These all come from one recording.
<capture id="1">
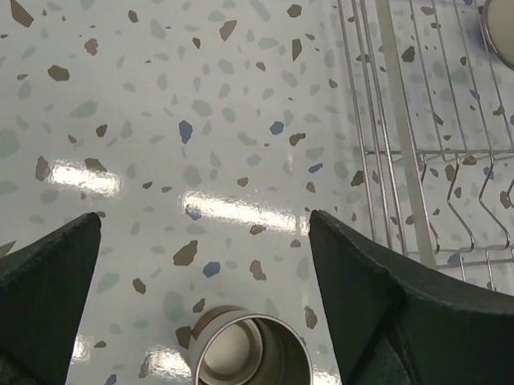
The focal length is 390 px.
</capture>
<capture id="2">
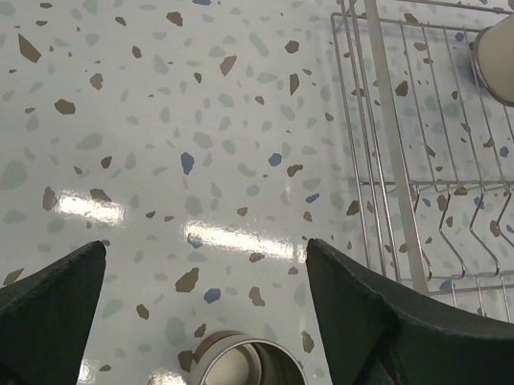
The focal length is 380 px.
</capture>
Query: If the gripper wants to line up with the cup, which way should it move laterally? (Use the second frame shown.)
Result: Right.
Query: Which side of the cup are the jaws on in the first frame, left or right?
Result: Left.
